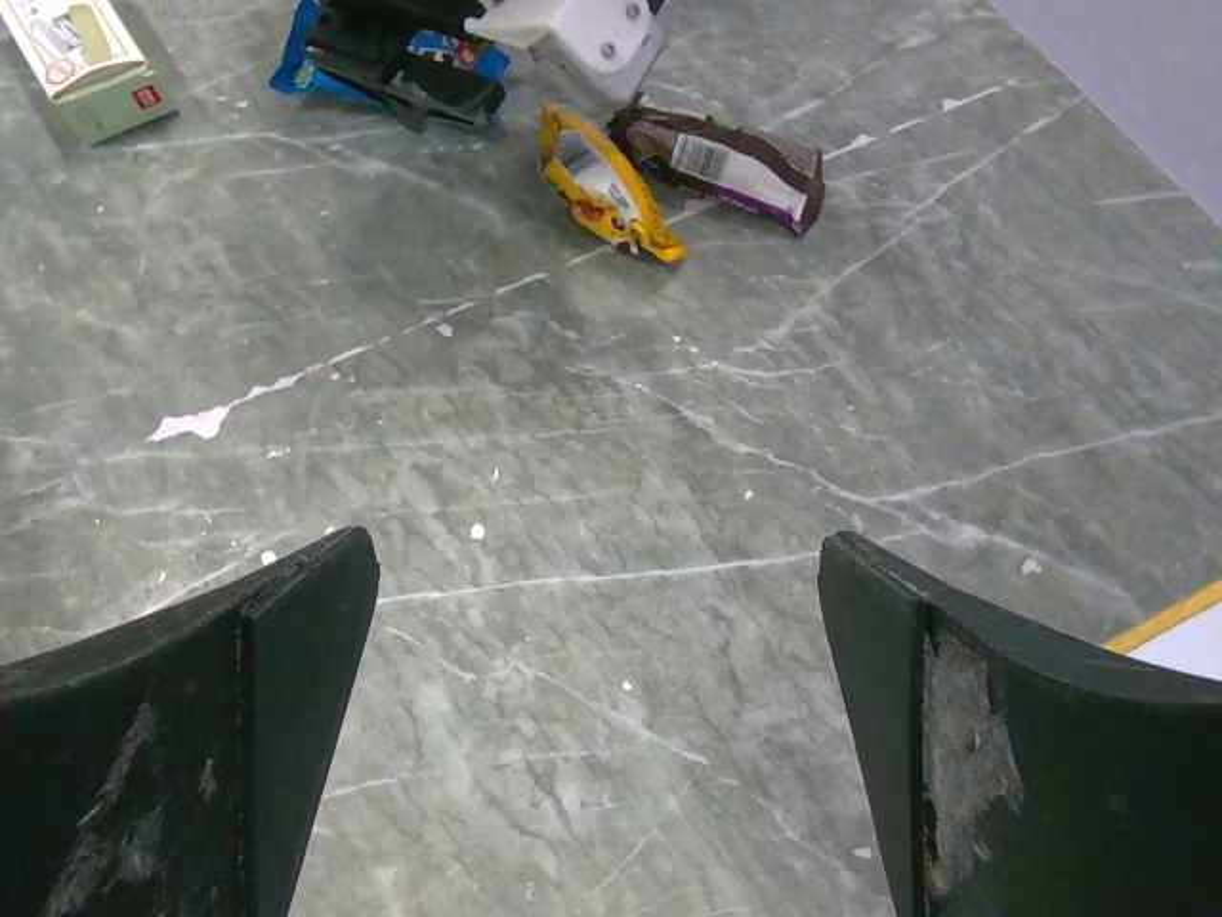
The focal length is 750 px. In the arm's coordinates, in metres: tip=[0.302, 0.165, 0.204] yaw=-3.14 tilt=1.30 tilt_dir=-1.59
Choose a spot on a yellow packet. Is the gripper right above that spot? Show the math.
Yellow packet: at (608, 199)
Spot straight below the gripper: (591, 671)
Gap right in the image ≈ 0.002 m
Gap up in the image ≈ 0.232 m
Image right, in the arm's axes = (cos(yaw), sin(yaw)) = (cos(-3.14), sin(-3.14)) = (-1.000, -0.002)
Image up, in the arm's axes = (-sin(yaw), cos(yaw)) = (0.002, -1.000)
Move = gap right · image right + gap up · image up = 0.002 · (-1.000, -0.002) + 0.232 · (0.002, -1.000) = (-0.002, -0.232) m
Goal = tip + move = (0.302, 0.165) + (-0.002, -0.232) = (0.300, -0.067) m
Length of the move = √((-0.002)² + (-0.232)²) = 0.232 m
Lined up (within 0.02 m)? 0.232 ≥ 0.02, so no
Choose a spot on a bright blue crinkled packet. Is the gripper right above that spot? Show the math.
Bright blue crinkled packet: at (298, 77)
Spot straight below the gripper: (591, 671)
Gap right in the image ≈ -0.180 m
Gap up in the image ≈ 0.333 m
Image right, in the arm's axes = (cos(yaw), sin(yaw)) = (cos(-3.14), sin(-3.14)) = (-1.000, -0.002)
Image up, in the arm's axes = (-sin(yaw), cos(yaw)) = (0.002, -1.000)
Move = gap right · image right + gap up · image up = -0.180 · (-1.000, -0.002) + 0.333 · (0.002, -1.000) = (0.181, -0.333) m
Goal = tip + move = (0.302, 0.165) + (0.181, -0.333) = (0.483, -0.168) m
Length of the move = √(0.181² + (-0.333)²) = 0.379 m
Lined up (within 0.02 m)? 0.379 ≥ 0.02, so no
